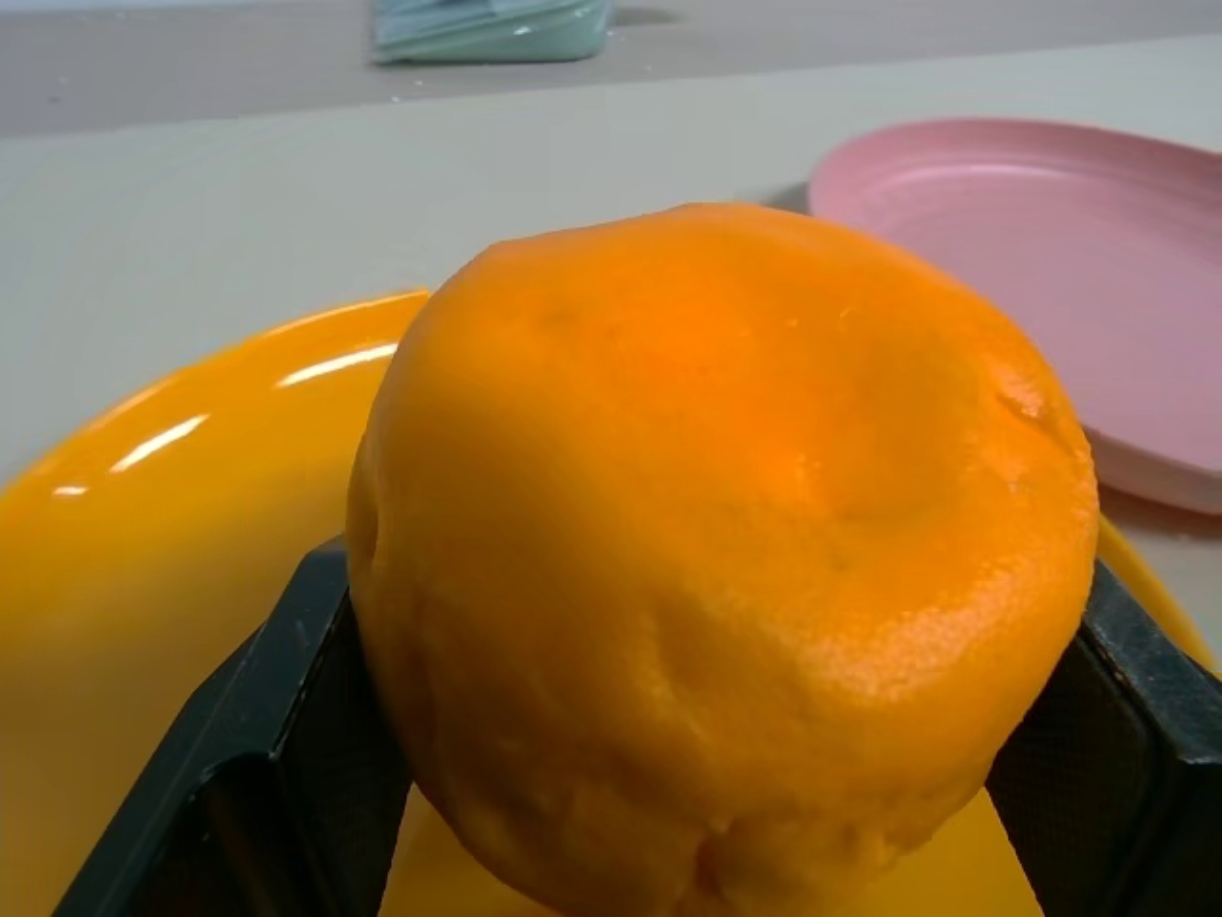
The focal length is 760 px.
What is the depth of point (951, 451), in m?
0.061
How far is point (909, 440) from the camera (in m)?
0.061
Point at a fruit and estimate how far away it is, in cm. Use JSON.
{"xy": [726, 556], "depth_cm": 5.4}
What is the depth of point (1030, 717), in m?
0.072
